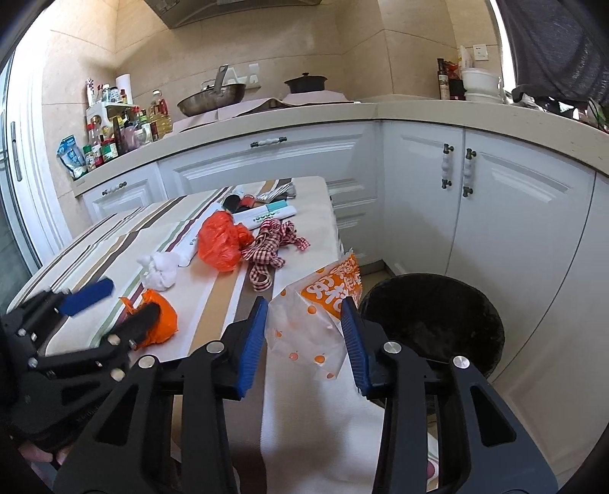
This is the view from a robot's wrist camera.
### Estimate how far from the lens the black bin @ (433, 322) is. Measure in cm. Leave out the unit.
43.4

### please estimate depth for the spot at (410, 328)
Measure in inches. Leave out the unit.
17.8

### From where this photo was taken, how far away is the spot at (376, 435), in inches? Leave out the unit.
3.5

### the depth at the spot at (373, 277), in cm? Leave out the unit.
106.2

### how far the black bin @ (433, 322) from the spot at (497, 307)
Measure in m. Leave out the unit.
0.190

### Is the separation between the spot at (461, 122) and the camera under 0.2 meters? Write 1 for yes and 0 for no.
0

